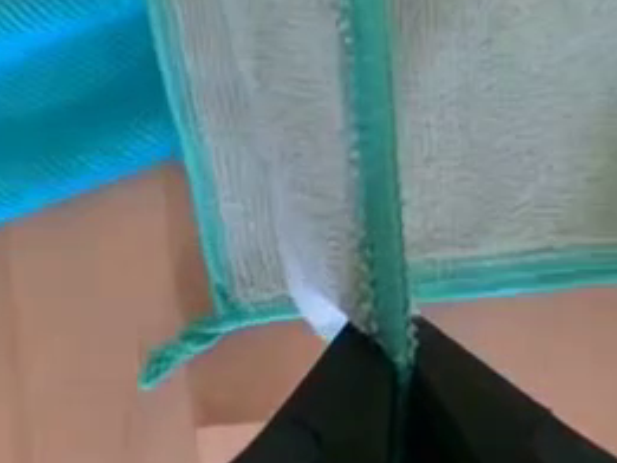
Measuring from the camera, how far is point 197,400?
0.209m

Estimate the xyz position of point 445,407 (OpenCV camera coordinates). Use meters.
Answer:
(0.014, 0.018, 0.079)

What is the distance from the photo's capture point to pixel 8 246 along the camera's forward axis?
0.211 metres

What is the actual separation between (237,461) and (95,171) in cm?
14.5

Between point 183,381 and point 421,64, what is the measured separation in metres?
0.104

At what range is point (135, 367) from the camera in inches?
8.26

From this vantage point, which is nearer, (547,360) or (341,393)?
(341,393)

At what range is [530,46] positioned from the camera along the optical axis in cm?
18.5

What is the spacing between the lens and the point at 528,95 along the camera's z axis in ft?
0.614

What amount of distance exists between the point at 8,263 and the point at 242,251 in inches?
2.64

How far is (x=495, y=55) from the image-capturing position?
0.186m

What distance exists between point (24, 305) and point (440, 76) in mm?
127

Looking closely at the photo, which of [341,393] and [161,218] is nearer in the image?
[341,393]

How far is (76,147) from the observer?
199 mm

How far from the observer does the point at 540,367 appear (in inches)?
7.78

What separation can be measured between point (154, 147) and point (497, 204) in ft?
0.289

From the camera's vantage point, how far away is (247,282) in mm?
199

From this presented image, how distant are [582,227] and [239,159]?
0.286 feet

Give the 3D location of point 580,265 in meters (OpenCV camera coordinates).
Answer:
(0.069, 0.009, 0.192)

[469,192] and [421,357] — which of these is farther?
[469,192]

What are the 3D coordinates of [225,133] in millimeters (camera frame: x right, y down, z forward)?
(-20, -24, 189)
